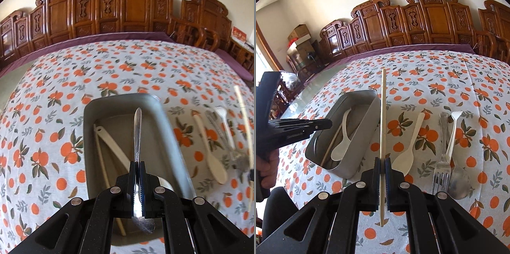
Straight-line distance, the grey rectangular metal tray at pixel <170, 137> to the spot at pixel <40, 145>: 9.6 inches.
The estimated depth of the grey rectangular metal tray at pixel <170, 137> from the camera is 6.9 inches.
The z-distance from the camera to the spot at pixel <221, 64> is 17.8 inches.
